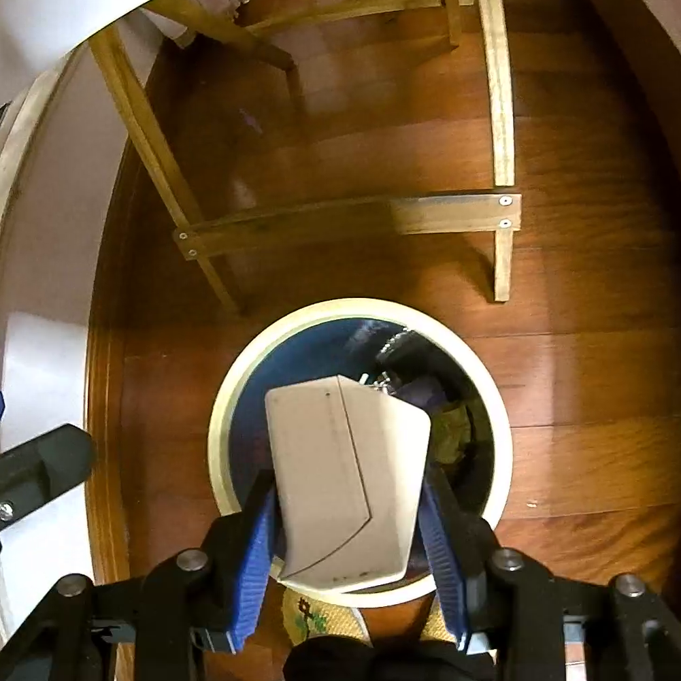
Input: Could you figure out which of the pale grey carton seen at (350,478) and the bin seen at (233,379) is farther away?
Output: the bin
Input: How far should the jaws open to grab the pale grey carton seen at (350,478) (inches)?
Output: approximately 1.6 in
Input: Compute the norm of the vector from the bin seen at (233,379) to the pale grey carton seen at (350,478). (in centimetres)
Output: approximately 25.9 cm
